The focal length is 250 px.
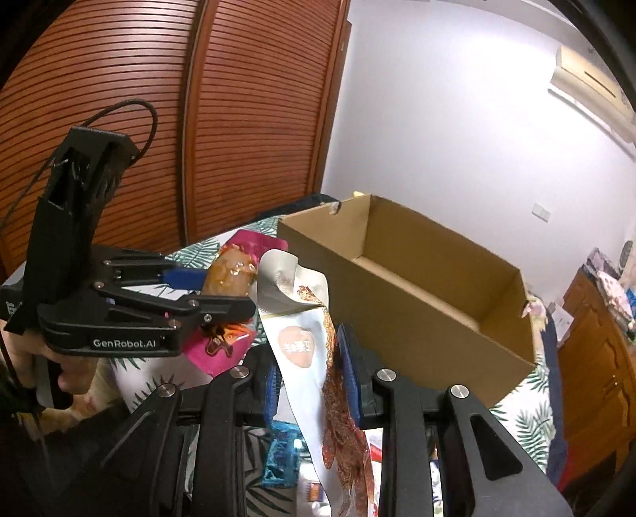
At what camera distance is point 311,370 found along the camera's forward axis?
0.102 meters

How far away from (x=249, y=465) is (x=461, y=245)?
0.412 metres

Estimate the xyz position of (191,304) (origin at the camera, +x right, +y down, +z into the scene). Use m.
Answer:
(-0.071, 0.024, 0.133)

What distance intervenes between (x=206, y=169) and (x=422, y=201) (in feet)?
5.639

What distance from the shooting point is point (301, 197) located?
4.142 ft

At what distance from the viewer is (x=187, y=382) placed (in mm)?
206

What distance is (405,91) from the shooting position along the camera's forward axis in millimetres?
1525

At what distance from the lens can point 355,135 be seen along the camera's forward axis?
6.441 ft

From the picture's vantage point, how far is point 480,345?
0.524ft

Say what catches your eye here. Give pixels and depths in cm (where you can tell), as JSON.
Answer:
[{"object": "blue wrapper", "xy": [282, 457], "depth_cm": 15.6}, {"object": "box", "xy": [429, 294]}]

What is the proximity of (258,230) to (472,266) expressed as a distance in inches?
16.18

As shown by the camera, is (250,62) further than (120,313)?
Yes

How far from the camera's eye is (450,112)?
4.589 feet

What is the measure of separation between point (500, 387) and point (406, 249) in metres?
0.298

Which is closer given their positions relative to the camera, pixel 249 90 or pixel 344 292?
pixel 344 292

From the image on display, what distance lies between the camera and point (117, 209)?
1.847 ft

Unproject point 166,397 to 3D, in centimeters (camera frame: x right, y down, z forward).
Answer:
(-4.5, 4.1, 5.8)

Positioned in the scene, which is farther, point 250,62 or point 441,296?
point 250,62
